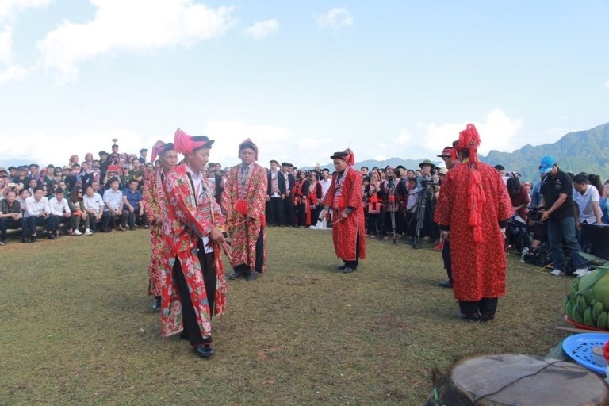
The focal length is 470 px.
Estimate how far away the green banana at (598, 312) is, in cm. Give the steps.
Endpoints: (598, 301), (598, 325)
Real size: about 15.6 cm
Size in the image = 325 - 301 = 24 px
Depth = focal length * real size / size in the image = 470 * 15.6 / 24 = 305.5 cm
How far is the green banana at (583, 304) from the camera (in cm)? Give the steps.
Endpoints: (580, 296), (584, 312)
Real size: about 11.4 cm
Size in the image = sqrt((584 - 580)^2 + (312 - 296)^2) = 16 px
Depth = focal length * real size / size in the image = 470 * 11.4 / 16 = 334.9 cm
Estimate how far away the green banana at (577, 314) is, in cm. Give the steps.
Endpoints: (576, 304), (576, 322)
Real size: about 12.3 cm
Size in the image = 322 - 304 = 18 px
Depth = focal length * real size / size in the image = 470 * 12.3 / 18 = 321.2 cm
